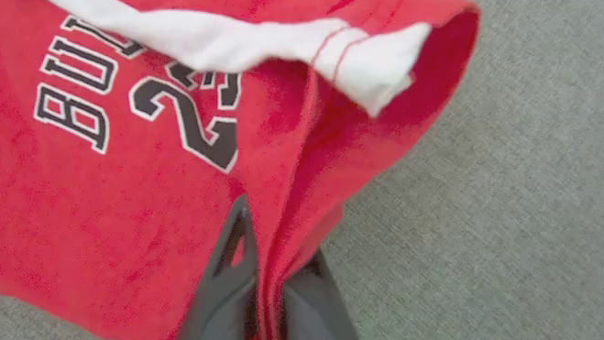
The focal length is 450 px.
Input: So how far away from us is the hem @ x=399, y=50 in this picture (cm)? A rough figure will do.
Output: Roughly 9 centimetres from the viewpoint.
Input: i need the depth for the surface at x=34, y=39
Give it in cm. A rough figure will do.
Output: 13 centimetres.
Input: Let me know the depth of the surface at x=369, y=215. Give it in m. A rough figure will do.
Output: The camera is 0.17 metres from the surface at x=369, y=215.
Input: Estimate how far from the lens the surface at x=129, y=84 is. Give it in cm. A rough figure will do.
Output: The depth is 13 centimetres.
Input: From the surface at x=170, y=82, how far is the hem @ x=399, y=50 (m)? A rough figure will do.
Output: Roughly 0.07 metres.
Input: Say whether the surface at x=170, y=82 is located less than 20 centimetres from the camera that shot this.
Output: Yes
